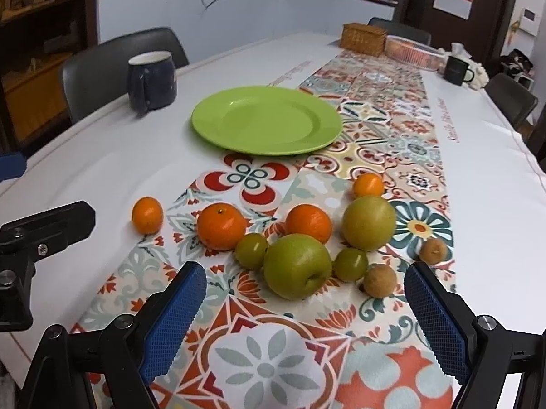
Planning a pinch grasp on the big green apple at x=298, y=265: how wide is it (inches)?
1.9

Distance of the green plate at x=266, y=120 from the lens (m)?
0.407

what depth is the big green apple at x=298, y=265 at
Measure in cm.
18.1

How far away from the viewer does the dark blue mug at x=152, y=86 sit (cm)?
37.9

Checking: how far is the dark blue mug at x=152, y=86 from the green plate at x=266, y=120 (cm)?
19.8

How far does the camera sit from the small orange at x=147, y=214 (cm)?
21.5

